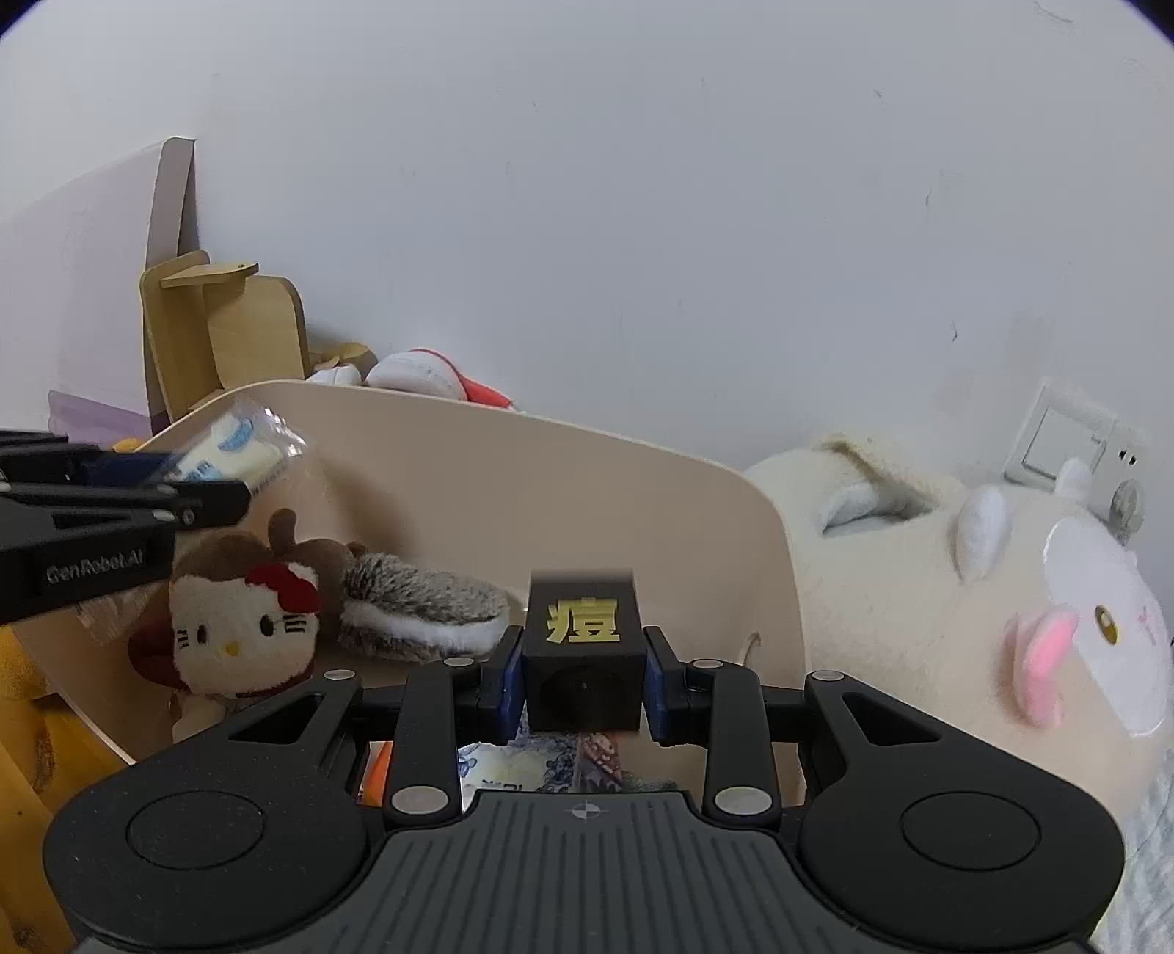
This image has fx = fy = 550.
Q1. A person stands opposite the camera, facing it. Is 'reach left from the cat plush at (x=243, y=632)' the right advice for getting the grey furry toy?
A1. yes

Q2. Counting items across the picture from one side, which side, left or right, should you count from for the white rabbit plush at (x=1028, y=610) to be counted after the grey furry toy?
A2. left

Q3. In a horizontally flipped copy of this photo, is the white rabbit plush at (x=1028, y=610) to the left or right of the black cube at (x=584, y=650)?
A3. left

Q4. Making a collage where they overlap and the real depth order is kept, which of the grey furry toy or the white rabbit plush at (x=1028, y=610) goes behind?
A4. the grey furry toy

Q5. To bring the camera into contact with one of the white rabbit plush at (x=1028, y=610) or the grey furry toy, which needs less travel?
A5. the white rabbit plush

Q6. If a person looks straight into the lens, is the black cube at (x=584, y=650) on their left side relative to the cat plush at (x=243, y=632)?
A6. yes

